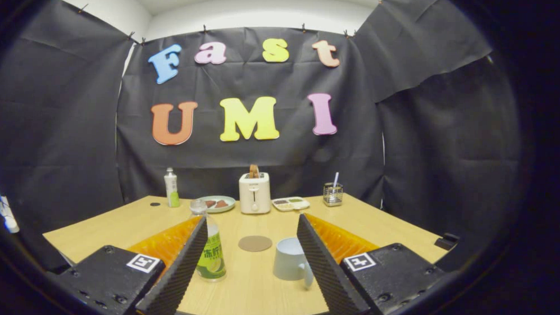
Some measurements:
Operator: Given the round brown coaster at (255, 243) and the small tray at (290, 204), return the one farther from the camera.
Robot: Of the round brown coaster at (255, 243) and the small tray at (290, 204), the one sitting further away is the small tray.
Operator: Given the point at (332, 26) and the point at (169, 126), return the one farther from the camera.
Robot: Of the point at (332, 26) and the point at (169, 126), the one sitting further away is the point at (332, 26).
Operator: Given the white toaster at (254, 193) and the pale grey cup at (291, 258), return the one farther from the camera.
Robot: Of the white toaster at (254, 193) and the pale grey cup at (291, 258), the one sitting further away is the white toaster.
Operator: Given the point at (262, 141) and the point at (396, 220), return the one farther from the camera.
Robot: Of the point at (262, 141) and the point at (396, 220), the one sitting further away is the point at (262, 141).
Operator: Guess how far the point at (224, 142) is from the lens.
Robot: The camera depth at the point at (224, 142) is 0.964m.
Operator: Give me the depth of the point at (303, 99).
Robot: Looking through the camera, the point at (303, 99) is about 1.042m away.
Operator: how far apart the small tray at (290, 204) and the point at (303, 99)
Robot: A straight line from the small tray at (290, 204) to the point at (303, 99) would be 0.696m long.
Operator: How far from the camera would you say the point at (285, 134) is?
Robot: The camera is separated from the point at (285, 134) by 1.017m.
